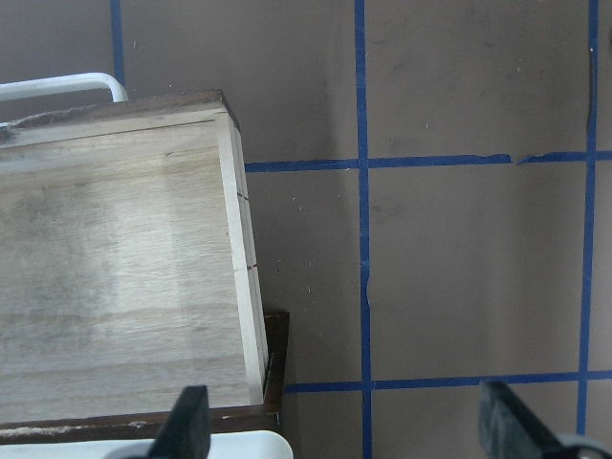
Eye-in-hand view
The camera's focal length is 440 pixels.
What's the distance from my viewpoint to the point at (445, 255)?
0.469 metres
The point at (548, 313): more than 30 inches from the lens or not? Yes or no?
no
